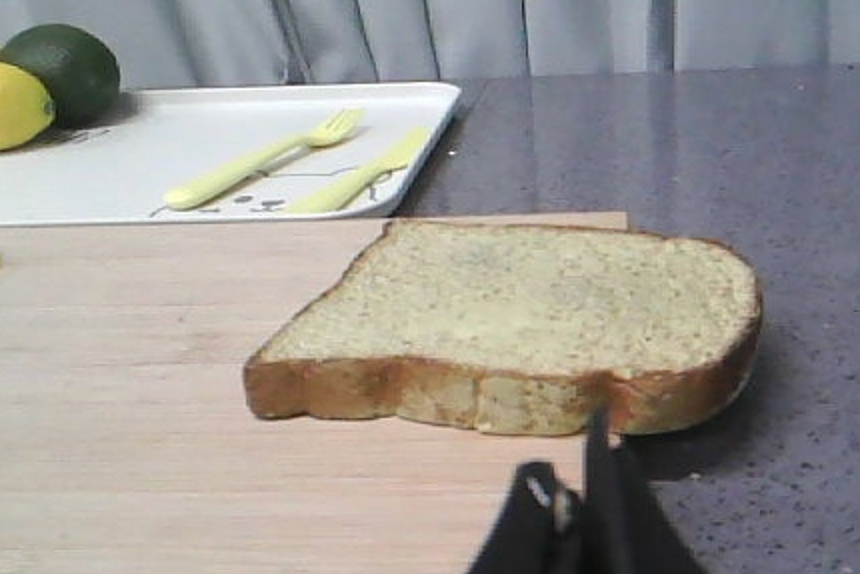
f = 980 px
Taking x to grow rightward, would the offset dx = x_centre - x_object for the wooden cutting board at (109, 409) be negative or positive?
positive
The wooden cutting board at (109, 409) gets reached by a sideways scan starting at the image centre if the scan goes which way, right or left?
left
